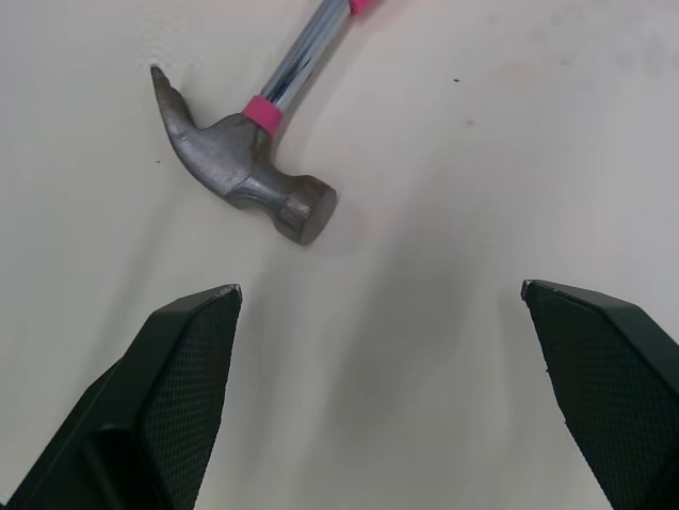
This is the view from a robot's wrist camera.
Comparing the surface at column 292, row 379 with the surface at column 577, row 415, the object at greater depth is the surface at column 292, row 379.
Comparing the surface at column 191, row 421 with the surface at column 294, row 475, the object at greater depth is the surface at column 294, row 475.
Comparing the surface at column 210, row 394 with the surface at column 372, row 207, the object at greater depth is the surface at column 372, row 207.
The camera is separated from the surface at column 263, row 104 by 13 cm.
